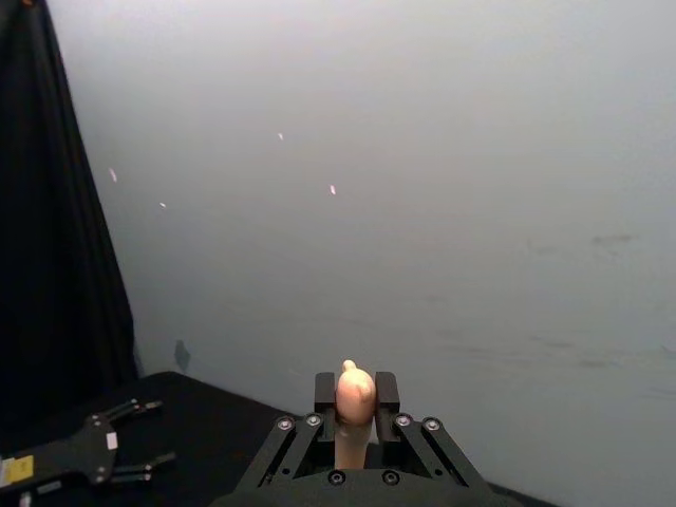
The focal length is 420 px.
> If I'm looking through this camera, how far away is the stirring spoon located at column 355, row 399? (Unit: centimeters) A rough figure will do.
I'd estimate 15 cm.
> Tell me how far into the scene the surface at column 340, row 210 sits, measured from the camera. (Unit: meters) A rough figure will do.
Maybe 0.54 m.
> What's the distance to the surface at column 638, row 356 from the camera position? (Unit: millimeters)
Looks like 370 mm.
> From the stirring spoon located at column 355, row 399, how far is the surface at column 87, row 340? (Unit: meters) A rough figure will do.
Best guess: 1.02 m.
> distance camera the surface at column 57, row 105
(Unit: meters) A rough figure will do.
It's 0.92 m away.
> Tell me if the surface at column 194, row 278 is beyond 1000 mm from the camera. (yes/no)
No.
